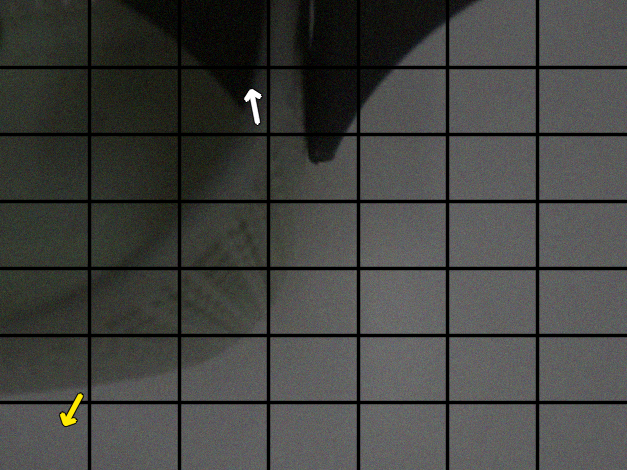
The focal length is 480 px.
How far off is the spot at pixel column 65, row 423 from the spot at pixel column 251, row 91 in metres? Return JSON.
{"estimate_m": 0.180}
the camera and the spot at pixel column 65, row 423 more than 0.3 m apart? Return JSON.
{"estimate": false}
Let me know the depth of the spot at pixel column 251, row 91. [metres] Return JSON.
{"estimate_m": 0.085}
